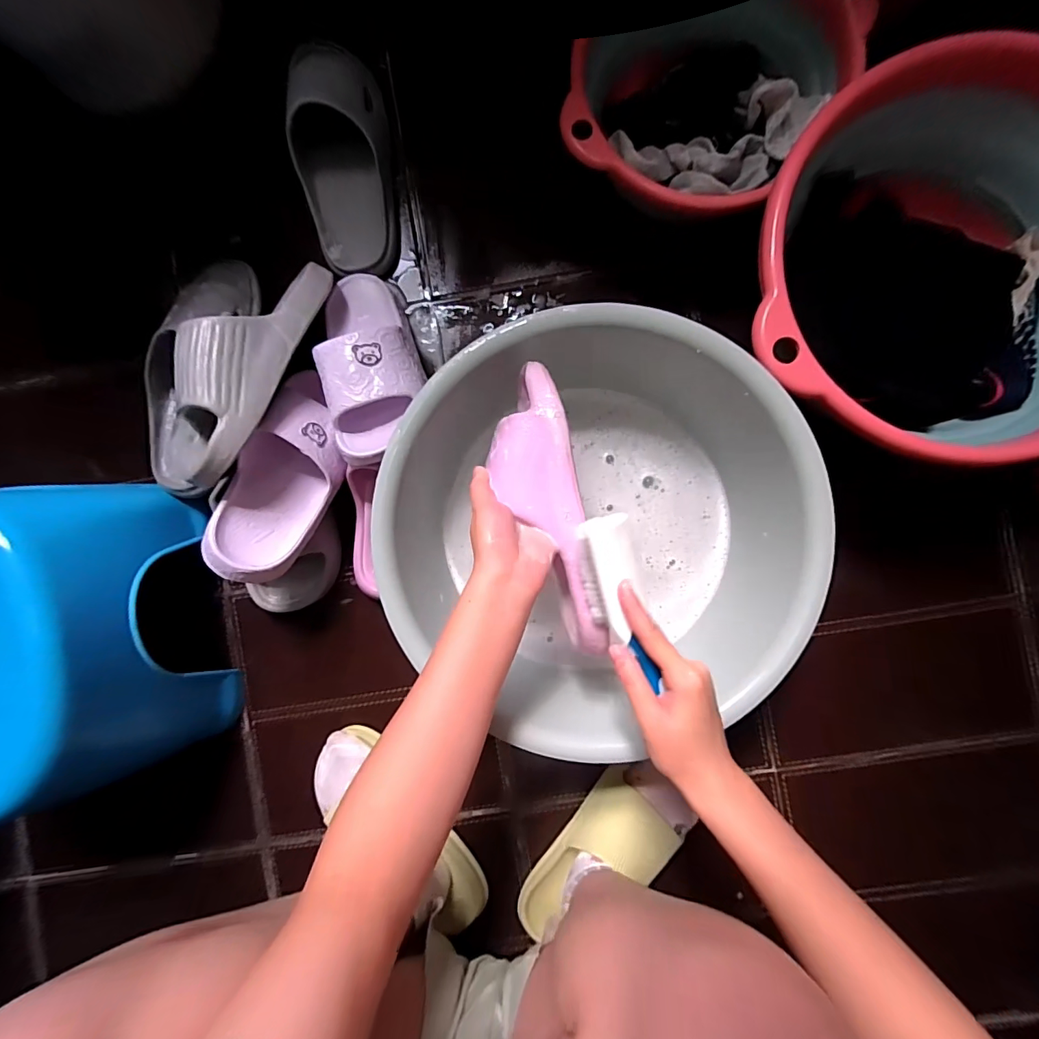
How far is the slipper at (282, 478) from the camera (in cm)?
46.8
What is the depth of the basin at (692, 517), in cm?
45.5
